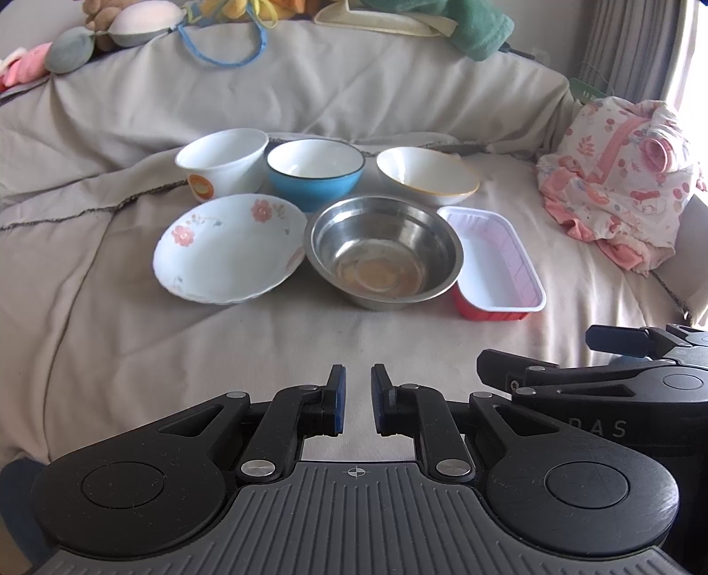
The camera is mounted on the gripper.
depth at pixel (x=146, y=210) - 17.8 inches.
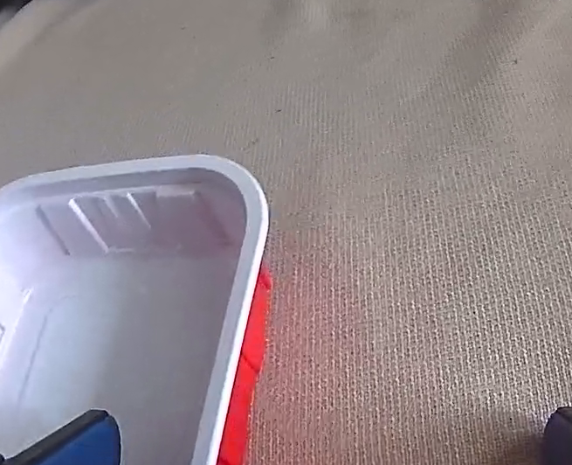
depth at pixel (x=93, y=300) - 8.3 inches.
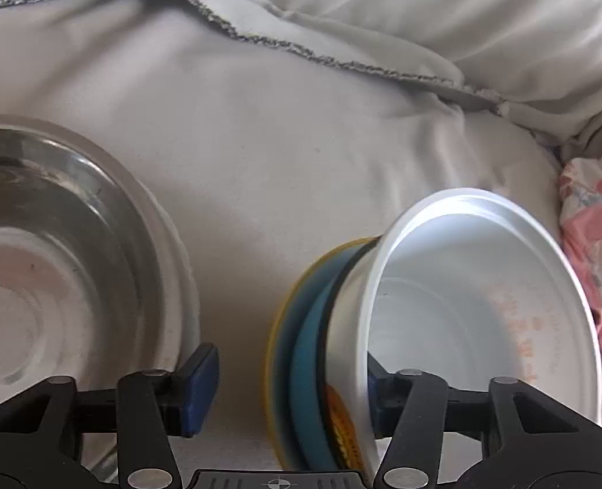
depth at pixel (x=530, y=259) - 6.8 inches.
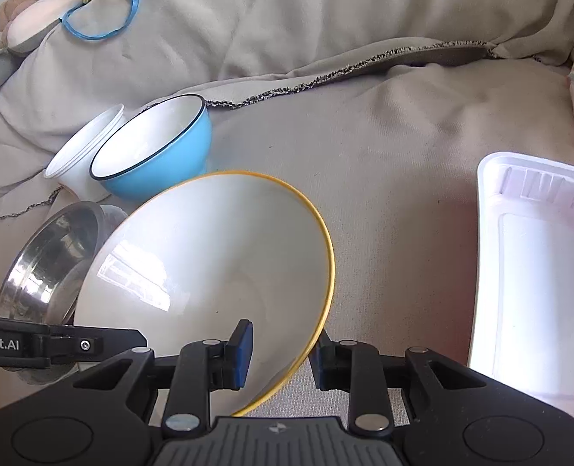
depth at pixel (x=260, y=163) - 12.1 inches.
